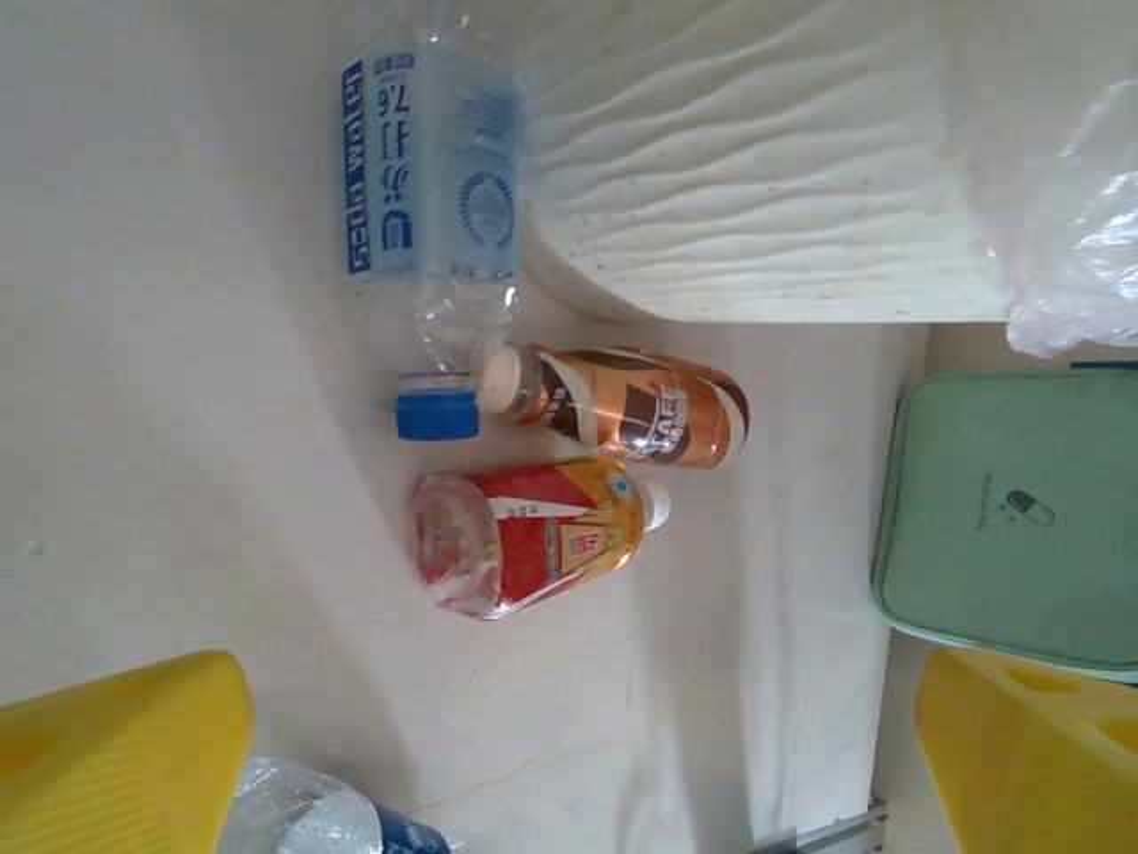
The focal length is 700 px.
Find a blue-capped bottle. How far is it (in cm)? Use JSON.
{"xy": [429, 89], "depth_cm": 24.1}
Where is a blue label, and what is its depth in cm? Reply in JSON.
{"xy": [352, 79], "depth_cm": 25.4}
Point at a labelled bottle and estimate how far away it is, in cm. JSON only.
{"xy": [633, 404], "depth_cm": 33.2}
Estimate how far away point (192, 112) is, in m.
0.237
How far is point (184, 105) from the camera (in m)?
0.235
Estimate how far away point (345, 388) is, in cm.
28.0
